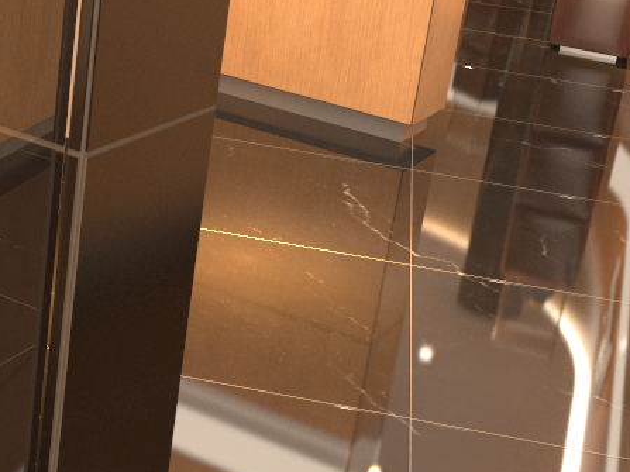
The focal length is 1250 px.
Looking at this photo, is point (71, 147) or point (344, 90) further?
point (344, 90)

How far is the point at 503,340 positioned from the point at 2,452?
2076mm

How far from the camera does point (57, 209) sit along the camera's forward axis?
6.14 feet

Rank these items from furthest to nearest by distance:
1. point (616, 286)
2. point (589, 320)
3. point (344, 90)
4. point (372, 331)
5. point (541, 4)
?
1. point (541, 4)
2. point (344, 90)
3. point (616, 286)
4. point (589, 320)
5. point (372, 331)

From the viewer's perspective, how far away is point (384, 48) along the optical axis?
5223 mm

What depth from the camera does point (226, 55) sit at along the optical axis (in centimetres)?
556

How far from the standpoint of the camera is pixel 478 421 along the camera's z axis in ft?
10.6

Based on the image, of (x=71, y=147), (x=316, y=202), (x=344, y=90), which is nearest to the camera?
(x=71, y=147)

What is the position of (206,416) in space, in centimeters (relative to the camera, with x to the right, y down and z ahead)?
(-26, 43, 304)

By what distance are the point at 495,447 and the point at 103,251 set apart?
1463mm

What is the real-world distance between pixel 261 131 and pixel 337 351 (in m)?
1.93

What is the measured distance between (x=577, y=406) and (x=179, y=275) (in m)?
1.52

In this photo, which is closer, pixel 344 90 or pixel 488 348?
pixel 488 348

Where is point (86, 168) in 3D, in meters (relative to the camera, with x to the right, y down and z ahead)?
(-0.34, -0.10, 1.87)

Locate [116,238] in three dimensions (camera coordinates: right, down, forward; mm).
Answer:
(-322, 5, 2011)

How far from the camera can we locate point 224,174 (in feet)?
15.3

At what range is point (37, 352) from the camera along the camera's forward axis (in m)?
1.94

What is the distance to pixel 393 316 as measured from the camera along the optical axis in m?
3.74

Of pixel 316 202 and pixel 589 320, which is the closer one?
pixel 589 320

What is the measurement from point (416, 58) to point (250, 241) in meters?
1.46

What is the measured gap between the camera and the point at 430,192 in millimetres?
4829

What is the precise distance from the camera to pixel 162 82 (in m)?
2.00

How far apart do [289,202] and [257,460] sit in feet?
5.63
